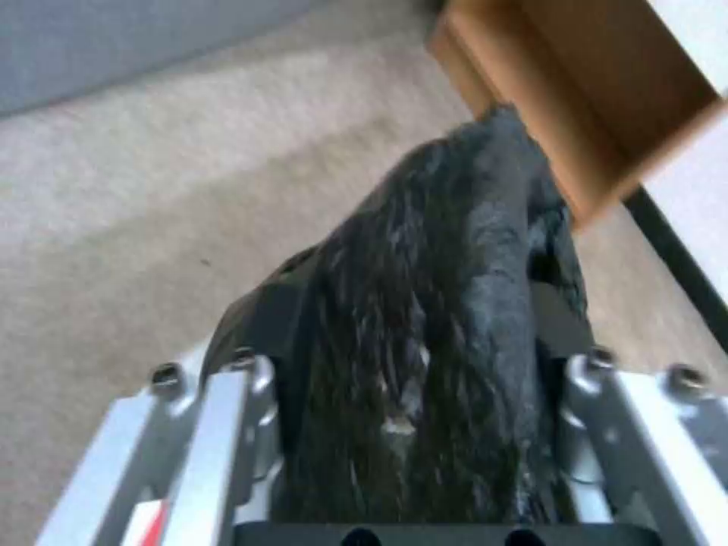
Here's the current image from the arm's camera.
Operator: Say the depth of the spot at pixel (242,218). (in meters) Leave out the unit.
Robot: 0.438
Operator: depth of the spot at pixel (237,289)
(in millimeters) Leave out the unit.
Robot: 406
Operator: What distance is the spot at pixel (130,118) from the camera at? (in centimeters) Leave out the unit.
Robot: 42.2
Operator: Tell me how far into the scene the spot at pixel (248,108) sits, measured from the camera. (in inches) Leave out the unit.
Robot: 19.6
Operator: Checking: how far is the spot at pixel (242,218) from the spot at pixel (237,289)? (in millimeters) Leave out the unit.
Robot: 70
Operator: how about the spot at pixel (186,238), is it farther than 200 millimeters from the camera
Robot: Yes.
